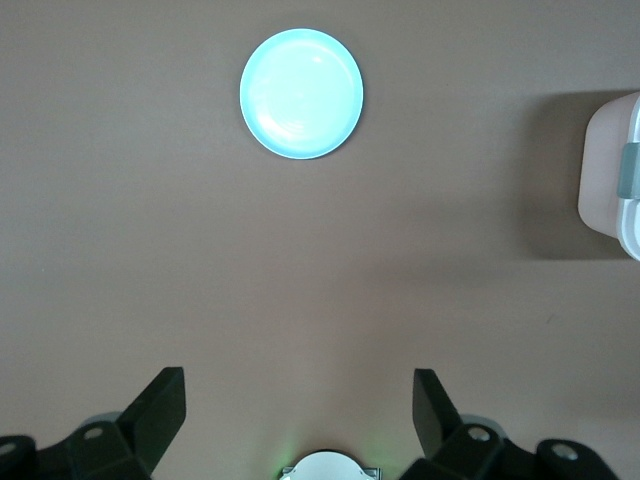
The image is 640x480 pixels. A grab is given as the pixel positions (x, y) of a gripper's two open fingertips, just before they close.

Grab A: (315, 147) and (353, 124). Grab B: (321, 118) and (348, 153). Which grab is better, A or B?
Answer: B

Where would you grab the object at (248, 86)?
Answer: [[235, 82], [288, 78]]

